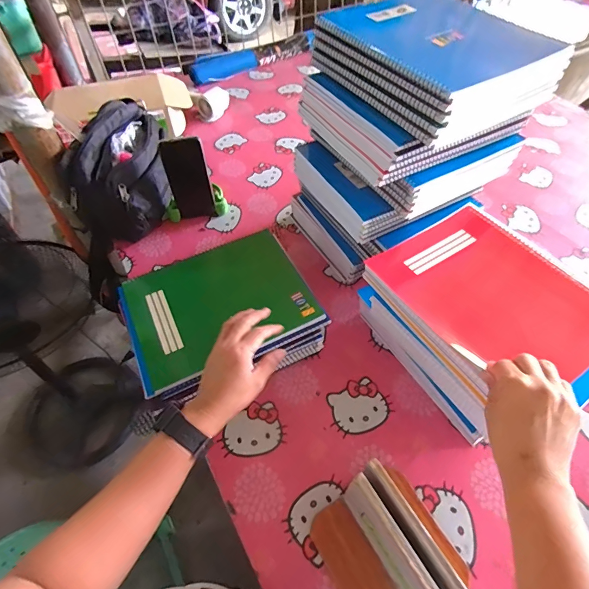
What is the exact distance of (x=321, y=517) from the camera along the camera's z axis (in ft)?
1.515

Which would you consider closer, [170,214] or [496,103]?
[496,103]

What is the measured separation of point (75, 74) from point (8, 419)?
1234mm

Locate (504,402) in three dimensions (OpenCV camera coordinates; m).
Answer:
(0.184, 0.095, 0.333)

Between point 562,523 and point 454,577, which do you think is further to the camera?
point 454,577

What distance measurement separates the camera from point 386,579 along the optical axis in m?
0.428

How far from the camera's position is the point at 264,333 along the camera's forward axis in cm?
46.1

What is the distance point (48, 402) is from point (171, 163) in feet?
3.696

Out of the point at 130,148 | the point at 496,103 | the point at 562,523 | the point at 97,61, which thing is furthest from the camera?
the point at 97,61

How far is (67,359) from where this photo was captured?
146.3cm

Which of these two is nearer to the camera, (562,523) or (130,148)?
(562,523)

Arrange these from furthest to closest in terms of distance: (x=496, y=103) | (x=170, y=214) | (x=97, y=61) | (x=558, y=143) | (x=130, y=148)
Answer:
(x=97, y=61)
(x=558, y=143)
(x=170, y=214)
(x=130, y=148)
(x=496, y=103)

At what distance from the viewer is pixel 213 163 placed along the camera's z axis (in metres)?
0.889

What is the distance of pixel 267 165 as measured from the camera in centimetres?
88.7

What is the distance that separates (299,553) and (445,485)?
19.9 cm

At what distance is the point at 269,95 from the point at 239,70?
6.98 inches

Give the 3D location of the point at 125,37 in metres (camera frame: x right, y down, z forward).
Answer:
(-0.595, -0.901, 1.335)

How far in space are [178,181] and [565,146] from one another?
90.3 cm

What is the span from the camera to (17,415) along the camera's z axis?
1424 millimetres

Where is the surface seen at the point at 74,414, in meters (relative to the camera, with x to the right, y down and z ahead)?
(-0.770, 0.421, 1.332)

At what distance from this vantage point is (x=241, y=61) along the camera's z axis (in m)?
1.169

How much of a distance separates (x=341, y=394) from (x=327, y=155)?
0.380 metres

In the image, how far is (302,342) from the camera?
551 millimetres
